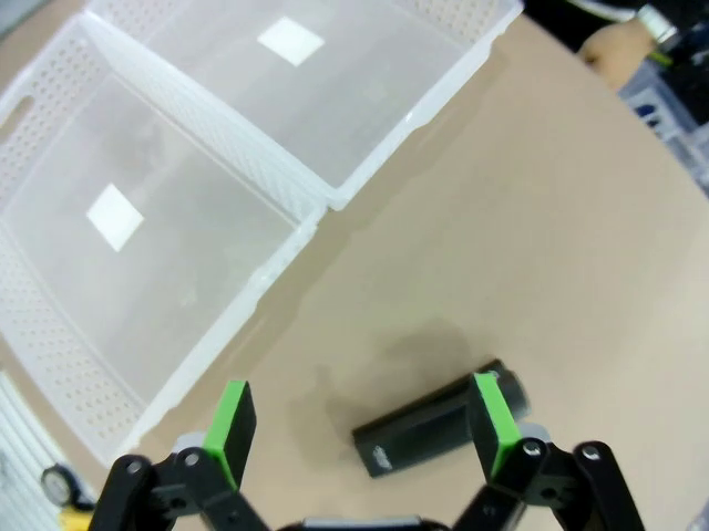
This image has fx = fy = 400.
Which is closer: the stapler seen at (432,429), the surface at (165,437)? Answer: stapler seen at (432,429)
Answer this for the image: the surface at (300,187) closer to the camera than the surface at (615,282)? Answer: Yes
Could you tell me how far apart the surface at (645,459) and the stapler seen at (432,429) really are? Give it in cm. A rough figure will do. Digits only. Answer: 23
